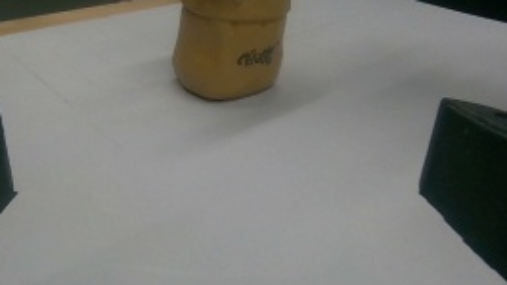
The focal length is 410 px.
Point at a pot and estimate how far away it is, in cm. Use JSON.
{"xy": [230, 37], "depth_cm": 27.6}
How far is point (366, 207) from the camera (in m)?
0.22
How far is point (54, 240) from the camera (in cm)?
18.7
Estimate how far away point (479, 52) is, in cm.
42.0
